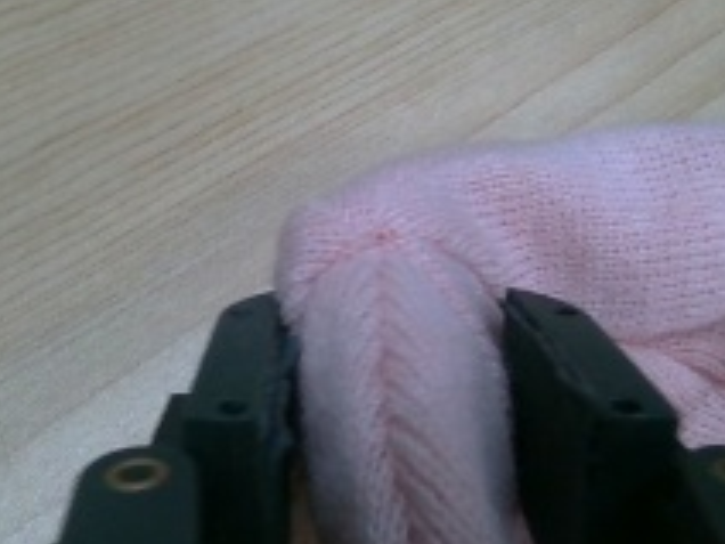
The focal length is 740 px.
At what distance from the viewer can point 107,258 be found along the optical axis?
0.130 m

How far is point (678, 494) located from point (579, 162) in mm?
55

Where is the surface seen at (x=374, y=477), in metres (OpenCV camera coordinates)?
(0.001, 0.023, 0.082)

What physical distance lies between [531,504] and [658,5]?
0.405 ft

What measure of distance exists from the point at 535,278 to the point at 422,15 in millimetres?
71

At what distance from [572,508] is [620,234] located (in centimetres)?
4.4

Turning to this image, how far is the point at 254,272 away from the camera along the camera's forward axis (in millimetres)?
133

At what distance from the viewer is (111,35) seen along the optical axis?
145mm

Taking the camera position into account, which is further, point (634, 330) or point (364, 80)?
point (364, 80)

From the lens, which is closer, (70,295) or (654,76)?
(70,295)

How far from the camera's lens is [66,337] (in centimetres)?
12.4

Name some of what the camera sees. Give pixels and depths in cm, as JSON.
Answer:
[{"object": "pink hat", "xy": [692, 295], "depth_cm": 10.7}]

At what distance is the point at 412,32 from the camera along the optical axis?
154mm

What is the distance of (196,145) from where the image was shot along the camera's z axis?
13.9cm

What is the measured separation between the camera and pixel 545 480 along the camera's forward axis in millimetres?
83

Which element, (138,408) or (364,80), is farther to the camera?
(364,80)

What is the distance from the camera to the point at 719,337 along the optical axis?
0.115m

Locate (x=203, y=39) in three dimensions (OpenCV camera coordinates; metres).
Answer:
(-0.032, -0.046, 0.147)
